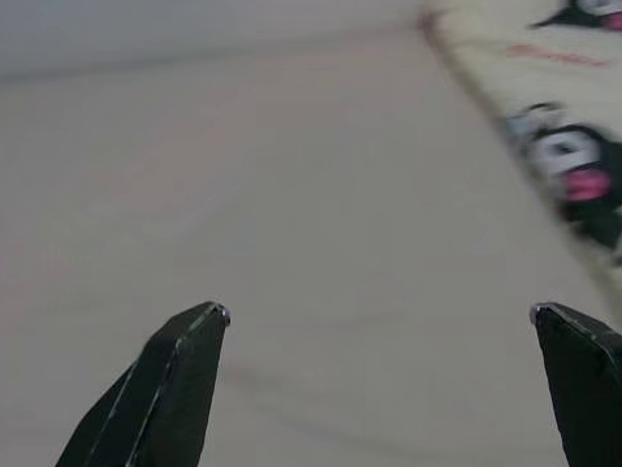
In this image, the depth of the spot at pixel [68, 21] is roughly 88 centimeters.
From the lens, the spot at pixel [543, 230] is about 58 centimeters away.
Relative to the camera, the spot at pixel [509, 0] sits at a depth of 87 centimeters.
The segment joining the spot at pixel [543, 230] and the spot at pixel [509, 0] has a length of 49 centimeters.
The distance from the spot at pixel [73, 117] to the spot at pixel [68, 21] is 17 centimeters.
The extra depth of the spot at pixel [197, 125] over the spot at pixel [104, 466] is 74 centimeters.
